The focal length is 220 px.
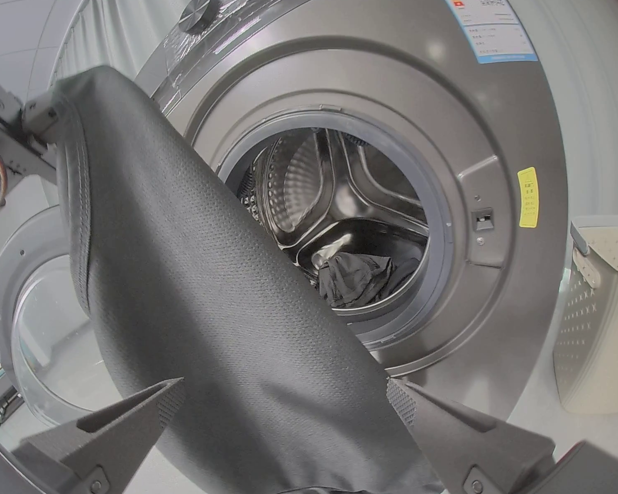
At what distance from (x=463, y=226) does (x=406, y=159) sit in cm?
8.6

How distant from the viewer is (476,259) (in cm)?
19.7

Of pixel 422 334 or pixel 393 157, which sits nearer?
pixel 393 157

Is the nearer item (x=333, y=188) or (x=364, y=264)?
(x=364, y=264)

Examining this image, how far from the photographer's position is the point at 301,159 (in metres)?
0.532

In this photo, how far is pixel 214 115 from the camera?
0.239 metres

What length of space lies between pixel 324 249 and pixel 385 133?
1.471 feet

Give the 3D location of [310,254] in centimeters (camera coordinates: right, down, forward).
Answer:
(0.4, 2.2, 64.4)

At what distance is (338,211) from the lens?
53.6cm

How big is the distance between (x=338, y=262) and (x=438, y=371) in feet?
0.875

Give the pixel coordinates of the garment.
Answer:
(216, 303)

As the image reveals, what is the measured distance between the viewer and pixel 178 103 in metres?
0.237

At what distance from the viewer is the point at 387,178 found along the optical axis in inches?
18.47

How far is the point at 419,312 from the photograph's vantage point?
241 millimetres

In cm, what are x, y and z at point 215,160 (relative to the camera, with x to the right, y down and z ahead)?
(-12.4, -12.2, 27.0)

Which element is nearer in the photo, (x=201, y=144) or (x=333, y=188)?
(x=201, y=144)

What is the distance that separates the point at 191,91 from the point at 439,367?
1.633 ft

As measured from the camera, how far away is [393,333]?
265mm
